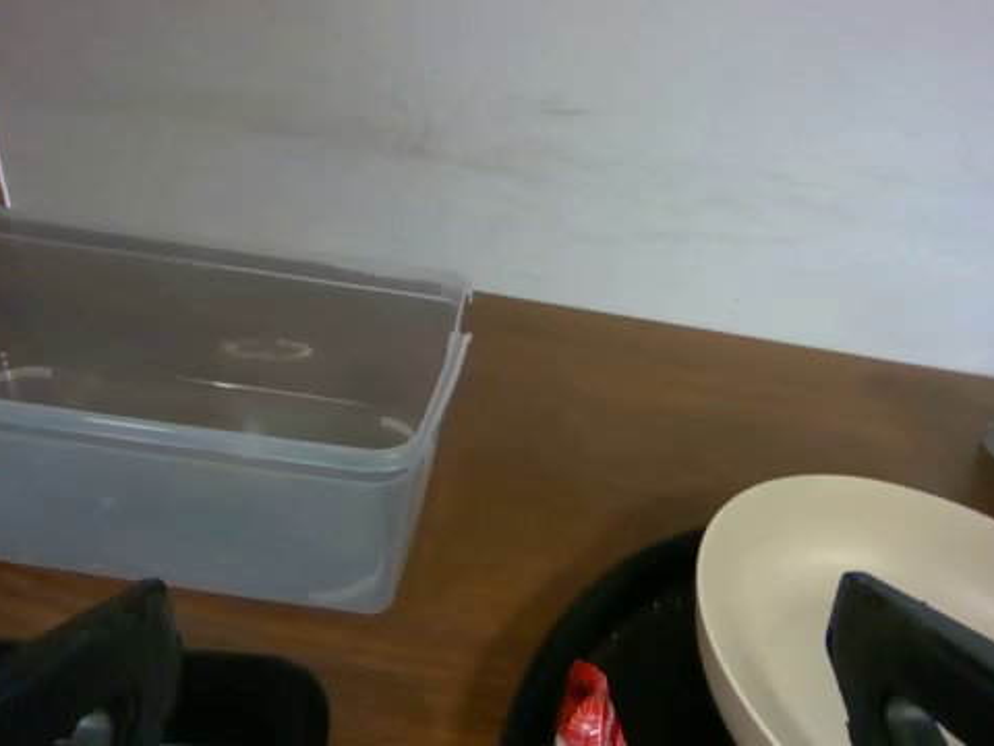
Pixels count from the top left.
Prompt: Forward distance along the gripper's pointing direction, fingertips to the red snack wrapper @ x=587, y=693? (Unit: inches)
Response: 3.9 inches

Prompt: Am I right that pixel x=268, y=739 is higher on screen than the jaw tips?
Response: No

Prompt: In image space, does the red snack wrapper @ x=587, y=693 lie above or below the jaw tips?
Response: Below

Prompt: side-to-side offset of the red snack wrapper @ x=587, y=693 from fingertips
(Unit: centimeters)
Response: Right by 2.9 centimeters

